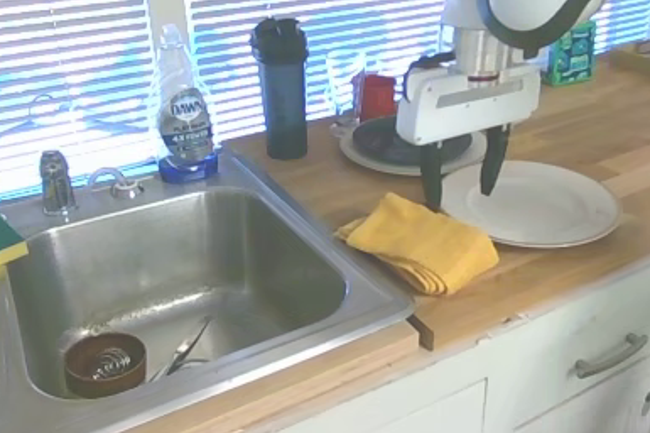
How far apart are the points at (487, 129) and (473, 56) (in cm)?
13.6
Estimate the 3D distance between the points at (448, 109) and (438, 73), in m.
0.044
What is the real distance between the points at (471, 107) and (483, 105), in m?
0.019
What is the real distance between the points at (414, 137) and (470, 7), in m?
0.153
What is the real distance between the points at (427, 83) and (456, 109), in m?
0.058
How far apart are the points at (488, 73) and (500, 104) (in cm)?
6.0
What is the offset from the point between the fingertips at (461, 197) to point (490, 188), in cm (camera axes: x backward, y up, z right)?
-1.0, 1.1, 3.9
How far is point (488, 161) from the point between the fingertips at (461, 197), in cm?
5.7
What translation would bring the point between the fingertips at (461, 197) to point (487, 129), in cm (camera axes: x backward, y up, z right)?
0.8, 8.5, 3.0
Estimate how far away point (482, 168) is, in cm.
86.6
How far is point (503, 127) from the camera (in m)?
0.833
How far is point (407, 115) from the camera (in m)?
0.748
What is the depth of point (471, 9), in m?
0.721
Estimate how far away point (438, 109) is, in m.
0.751
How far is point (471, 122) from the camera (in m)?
0.788
